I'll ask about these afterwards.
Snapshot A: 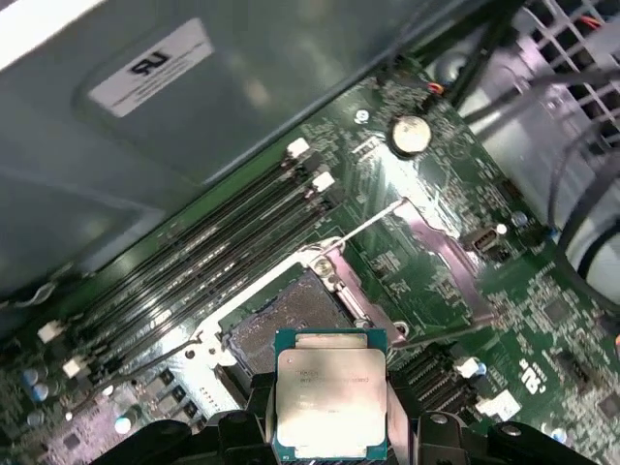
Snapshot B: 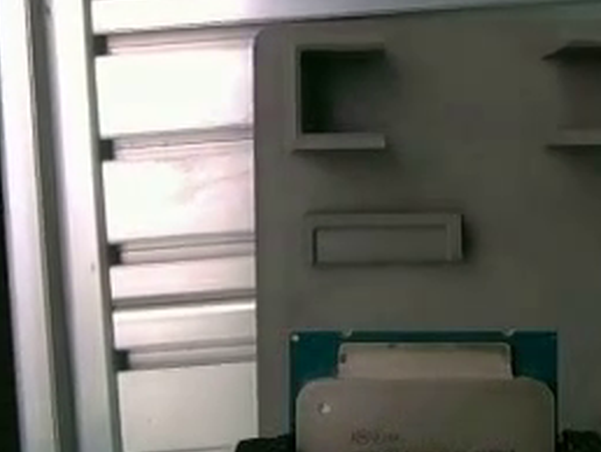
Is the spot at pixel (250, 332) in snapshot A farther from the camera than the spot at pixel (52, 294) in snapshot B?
no
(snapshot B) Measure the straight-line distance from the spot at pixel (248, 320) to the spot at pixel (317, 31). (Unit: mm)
about 115 mm
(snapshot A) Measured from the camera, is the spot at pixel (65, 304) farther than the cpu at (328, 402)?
yes
